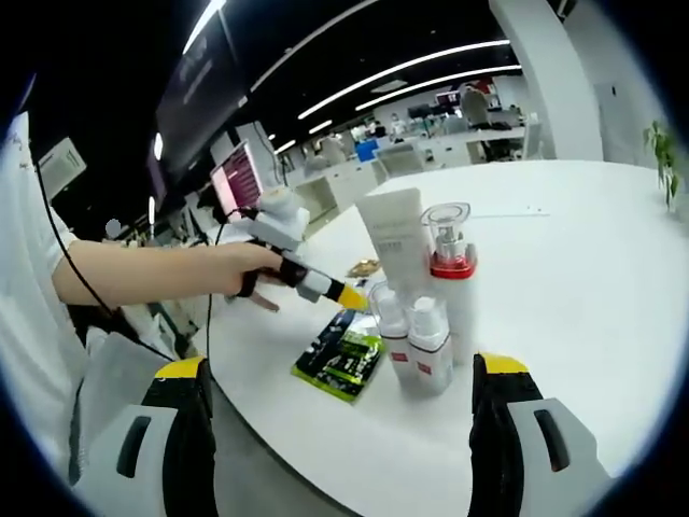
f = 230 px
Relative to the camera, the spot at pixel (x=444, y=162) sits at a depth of 80.5 in.
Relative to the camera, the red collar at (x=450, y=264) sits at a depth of 6.4 in.
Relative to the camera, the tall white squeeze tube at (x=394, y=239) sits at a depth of 7.5 in.
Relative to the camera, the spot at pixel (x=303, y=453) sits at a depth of 6.9 in.
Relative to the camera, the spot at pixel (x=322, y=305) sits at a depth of 16.5 in.
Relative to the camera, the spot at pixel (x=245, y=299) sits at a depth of 22.4 in.
